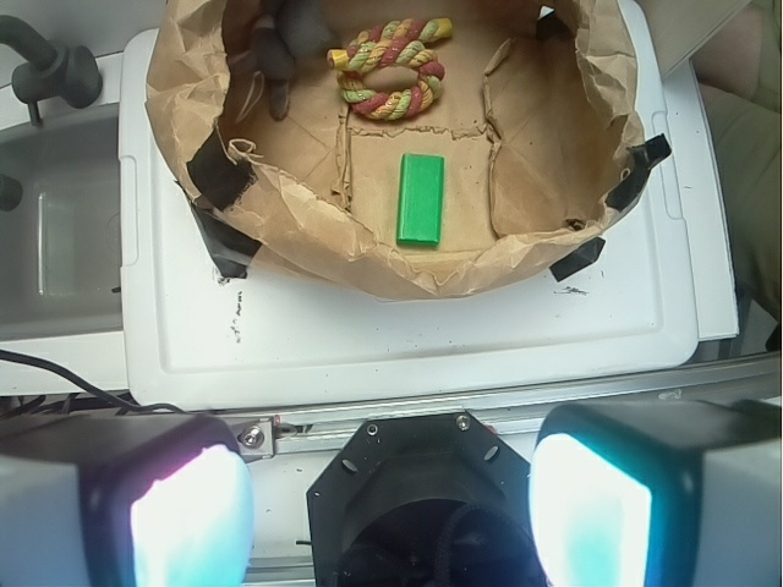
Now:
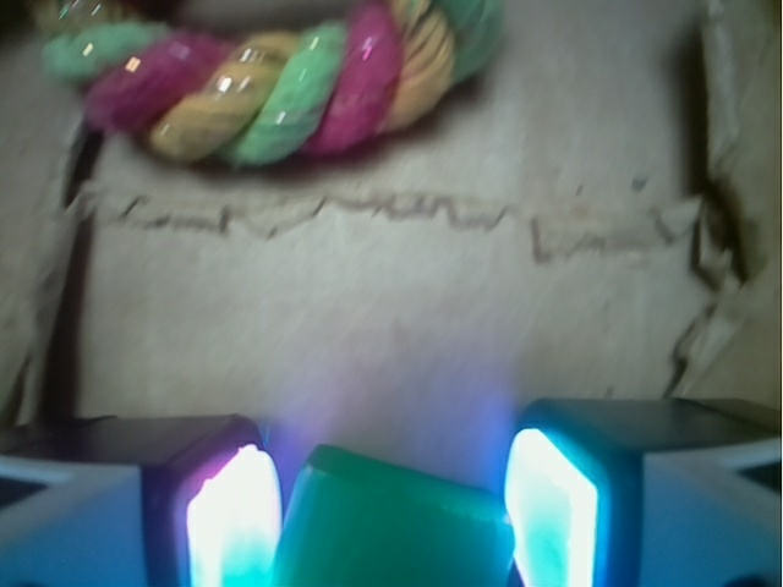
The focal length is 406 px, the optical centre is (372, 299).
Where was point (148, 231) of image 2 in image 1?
[364, 136]
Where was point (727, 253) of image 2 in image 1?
[495, 134]
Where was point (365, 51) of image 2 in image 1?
[415, 96]
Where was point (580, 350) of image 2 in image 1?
[463, 157]
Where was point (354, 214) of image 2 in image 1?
[411, 131]
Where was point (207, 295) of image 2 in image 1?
[379, 150]
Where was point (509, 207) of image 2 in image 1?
[446, 128]
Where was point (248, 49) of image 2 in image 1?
[392, 95]
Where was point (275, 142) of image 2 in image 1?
[397, 115]
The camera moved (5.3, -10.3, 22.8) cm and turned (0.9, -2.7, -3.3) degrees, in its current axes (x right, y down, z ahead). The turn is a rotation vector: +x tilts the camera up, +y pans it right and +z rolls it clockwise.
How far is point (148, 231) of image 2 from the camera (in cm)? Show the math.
In image 1: (364, 136)
Lens distortion: small
With the camera's turn undone = (364, 136) rotated by (-0.9, 2.7, 3.3) degrees = (392, 144)
Parallax in x = 392 − 148 = 244 px
Pixels from centre = 392 − 372 = 20 px
Depth = (focal length × move right − pixels from centre × move ahead) ÷ parallax = (406 × 5.3 − 20 × 22.8) ÷ 244 = (2151.8 − 456) ÷ 244 = 1695.8 ÷ 244 = 7.0 cm
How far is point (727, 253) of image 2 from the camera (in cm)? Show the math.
In image 1: (495, 134)
Lens distortion: too large to triangulate
Depth by eye ≈ 6.1 cm
